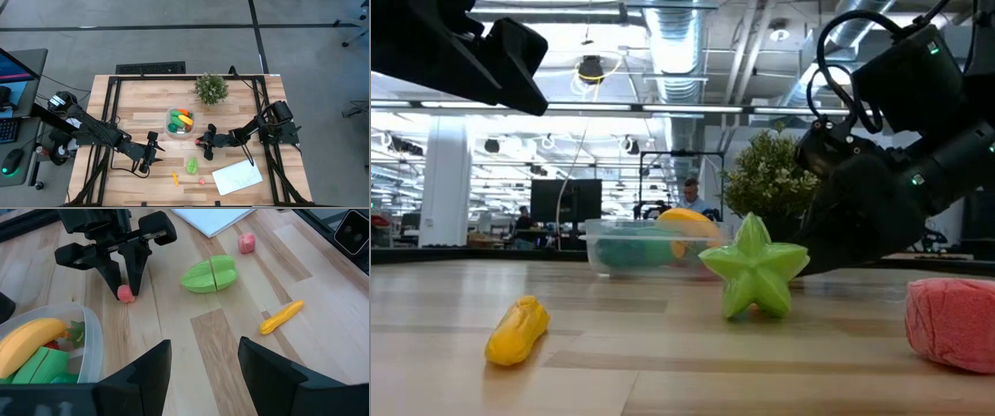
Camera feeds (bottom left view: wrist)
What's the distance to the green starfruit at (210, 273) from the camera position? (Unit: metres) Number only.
0.245
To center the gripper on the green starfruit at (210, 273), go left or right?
right
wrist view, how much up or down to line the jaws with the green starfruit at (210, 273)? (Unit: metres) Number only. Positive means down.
-0.022
